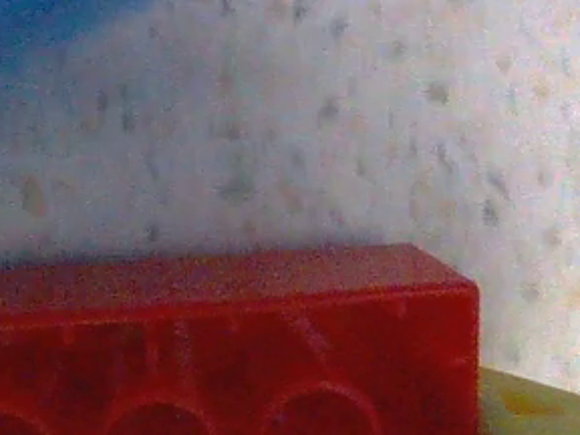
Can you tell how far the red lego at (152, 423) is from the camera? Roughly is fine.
3 inches

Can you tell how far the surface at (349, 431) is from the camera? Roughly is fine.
3 inches

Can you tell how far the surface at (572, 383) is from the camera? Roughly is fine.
4 inches

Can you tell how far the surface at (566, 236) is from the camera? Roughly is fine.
4 inches

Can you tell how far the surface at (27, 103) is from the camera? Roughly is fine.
4 inches

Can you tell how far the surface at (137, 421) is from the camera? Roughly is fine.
3 inches

